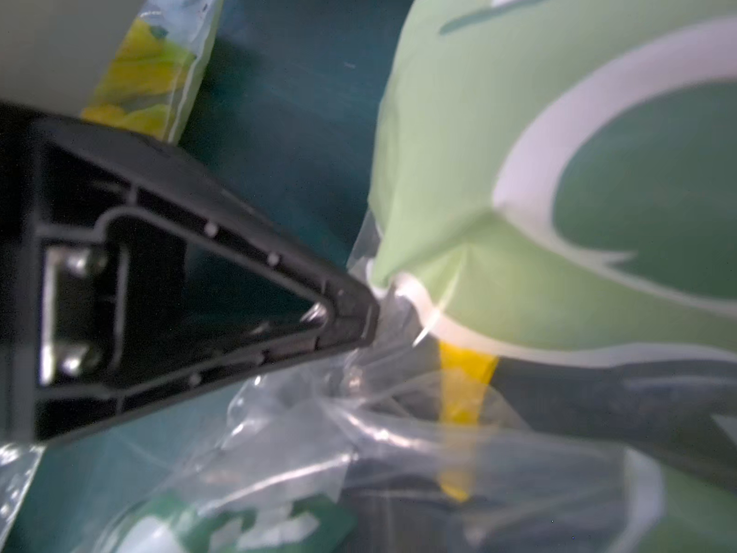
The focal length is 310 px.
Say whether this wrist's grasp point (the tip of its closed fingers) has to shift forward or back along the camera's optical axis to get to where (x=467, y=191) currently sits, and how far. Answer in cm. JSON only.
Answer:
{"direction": "back", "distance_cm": 3.2}

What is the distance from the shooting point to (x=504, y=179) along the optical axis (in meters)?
0.06

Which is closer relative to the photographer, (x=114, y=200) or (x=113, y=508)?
(x=114, y=200)

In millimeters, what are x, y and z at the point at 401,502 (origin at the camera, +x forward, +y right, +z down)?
(65, 7, 43)

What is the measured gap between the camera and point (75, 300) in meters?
0.07

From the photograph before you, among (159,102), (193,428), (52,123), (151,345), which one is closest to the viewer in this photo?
(52,123)

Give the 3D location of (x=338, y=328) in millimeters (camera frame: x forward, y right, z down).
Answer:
(91, -9, 14)

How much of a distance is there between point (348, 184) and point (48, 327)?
0.10 meters

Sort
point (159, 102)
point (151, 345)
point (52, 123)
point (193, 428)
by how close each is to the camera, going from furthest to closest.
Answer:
1. point (159, 102)
2. point (193, 428)
3. point (151, 345)
4. point (52, 123)

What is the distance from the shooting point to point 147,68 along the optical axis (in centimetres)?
14.0

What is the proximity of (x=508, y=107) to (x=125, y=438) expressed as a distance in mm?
166

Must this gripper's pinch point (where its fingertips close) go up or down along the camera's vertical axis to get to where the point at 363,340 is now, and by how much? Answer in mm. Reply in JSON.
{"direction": "up", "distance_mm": 29}

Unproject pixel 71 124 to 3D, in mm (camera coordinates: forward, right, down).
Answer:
(63, -61, -29)

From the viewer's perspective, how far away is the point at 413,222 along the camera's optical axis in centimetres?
7.3

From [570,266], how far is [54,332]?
0.363 ft

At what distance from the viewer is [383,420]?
100 millimetres

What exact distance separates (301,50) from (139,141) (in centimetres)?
11.4

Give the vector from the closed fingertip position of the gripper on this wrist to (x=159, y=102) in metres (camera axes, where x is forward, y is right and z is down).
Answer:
(0.046, -0.099, -0.123)

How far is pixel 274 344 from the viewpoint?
8.8 centimetres

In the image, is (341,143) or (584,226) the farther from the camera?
(341,143)

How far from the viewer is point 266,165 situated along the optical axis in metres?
0.14

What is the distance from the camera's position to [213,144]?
0.500 ft

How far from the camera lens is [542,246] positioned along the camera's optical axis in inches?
2.55

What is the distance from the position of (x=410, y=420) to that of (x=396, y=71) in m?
0.09

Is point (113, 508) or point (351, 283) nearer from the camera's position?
point (351, 283)

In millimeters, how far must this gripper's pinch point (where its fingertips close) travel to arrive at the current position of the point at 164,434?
84
